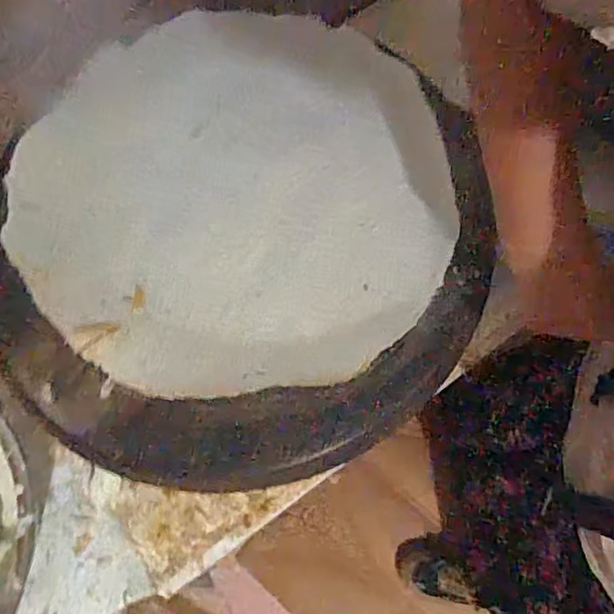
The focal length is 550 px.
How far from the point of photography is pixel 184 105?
0.569 metres

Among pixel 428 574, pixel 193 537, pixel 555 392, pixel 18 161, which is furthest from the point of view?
pixel 428 574

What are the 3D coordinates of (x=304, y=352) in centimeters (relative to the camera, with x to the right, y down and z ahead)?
(-0.2, 4.1, 50.5)

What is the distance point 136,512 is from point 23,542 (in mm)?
149

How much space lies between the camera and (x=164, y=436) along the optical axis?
49.5 cm

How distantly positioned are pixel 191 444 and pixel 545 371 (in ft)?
1.016

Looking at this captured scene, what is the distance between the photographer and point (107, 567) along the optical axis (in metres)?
0.727

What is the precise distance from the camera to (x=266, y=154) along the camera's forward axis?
56.0cm

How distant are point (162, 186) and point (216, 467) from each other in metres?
0.285

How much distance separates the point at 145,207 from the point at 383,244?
0.811ft

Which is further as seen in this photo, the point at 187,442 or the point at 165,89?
the point at 165,89

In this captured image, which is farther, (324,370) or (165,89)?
(165,89)

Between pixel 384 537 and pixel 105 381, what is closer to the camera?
pixel 105 381

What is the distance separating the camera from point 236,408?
0.489 meters

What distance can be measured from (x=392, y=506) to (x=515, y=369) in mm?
786

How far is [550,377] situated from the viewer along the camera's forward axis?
1.489ft

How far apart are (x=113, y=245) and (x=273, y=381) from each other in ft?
0.716

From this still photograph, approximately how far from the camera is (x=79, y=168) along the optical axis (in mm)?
570

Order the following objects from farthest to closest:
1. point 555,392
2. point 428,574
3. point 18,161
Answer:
point 428,574
point 18,161
point 555,392

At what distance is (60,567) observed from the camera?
73.4cm

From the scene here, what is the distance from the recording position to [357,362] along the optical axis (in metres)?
0.500

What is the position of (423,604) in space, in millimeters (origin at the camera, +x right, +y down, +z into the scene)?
(237, 601, 1152)

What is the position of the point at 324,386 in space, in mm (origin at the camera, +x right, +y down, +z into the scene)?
(15, 70, 495)
